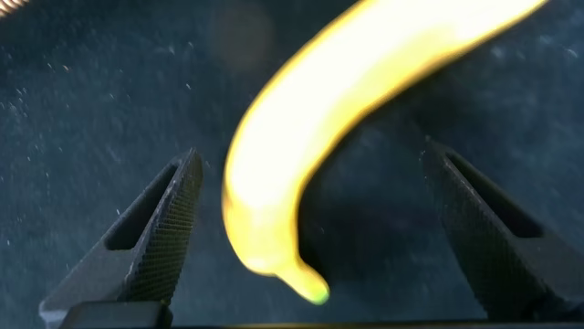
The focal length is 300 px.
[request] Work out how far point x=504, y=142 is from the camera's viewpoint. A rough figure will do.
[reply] 140 millimetres.
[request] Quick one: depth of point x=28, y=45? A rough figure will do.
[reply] 130 millimetres.
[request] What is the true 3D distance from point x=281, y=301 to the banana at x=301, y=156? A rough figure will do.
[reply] 107 millimetres.
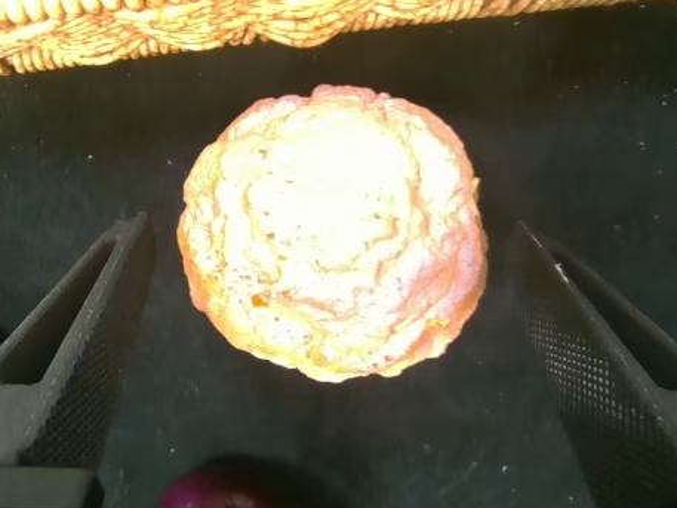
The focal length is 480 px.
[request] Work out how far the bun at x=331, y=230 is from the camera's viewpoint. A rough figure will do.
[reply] 92 millimetres.
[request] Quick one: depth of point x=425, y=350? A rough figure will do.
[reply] 116 millimetres.
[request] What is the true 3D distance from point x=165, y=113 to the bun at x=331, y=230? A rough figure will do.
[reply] 72 millimetres.
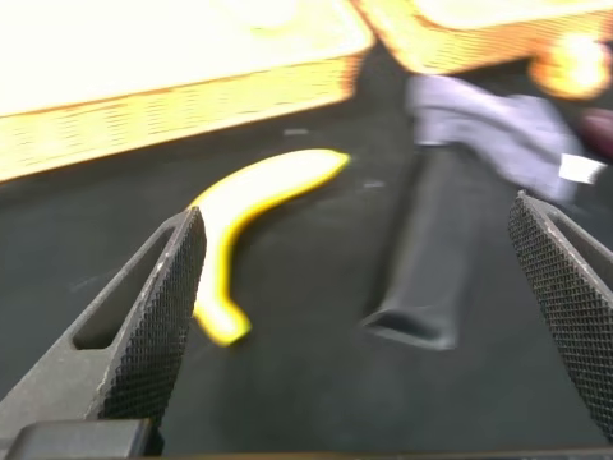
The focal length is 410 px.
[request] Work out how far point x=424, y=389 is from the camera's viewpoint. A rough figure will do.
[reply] 303 millimetres.
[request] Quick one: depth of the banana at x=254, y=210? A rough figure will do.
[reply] 321 millimetres.
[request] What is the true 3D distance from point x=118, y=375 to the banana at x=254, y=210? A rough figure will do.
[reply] 253 millimetres.
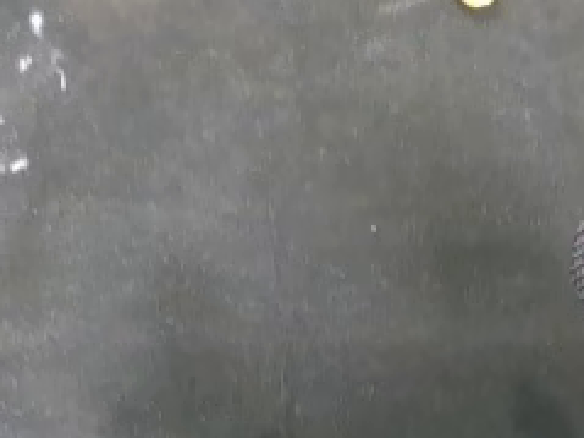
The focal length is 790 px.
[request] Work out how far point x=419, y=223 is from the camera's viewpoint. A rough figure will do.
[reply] 281 millimetres.
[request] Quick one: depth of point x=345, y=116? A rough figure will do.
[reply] 296 millimetres.
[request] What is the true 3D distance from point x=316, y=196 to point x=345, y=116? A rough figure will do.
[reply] 35 millimetres.
